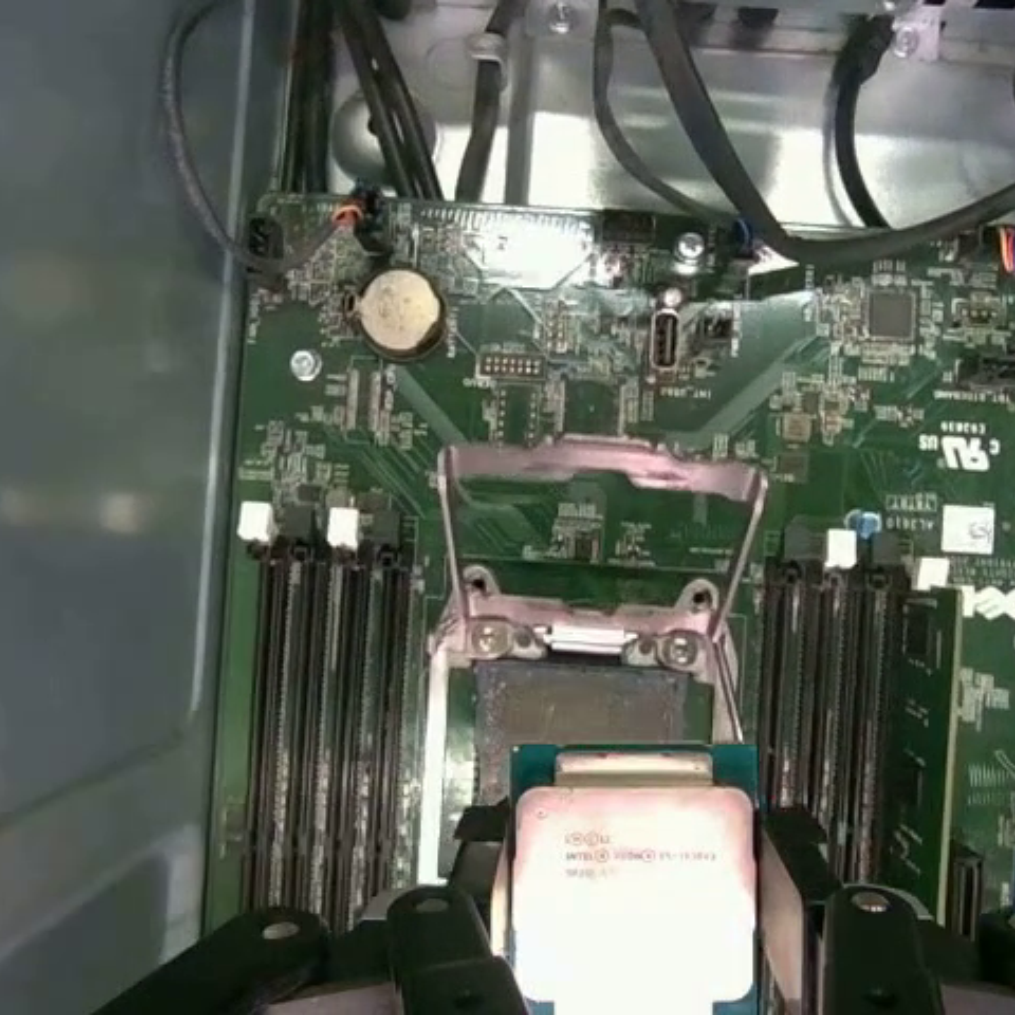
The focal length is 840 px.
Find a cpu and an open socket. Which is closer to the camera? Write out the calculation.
Cpu: at (631, 891), depth: about 14.1 cm
Open socket: at (580, 709), depth: about 20.5 cm
Depths: 14.1 < 20.5
Closer to the camera: cpu
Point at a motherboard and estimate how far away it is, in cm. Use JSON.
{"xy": [908, 423], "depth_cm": 21.2}
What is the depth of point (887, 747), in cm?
20.6
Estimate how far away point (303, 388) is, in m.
0.21
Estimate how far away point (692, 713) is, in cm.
20.7
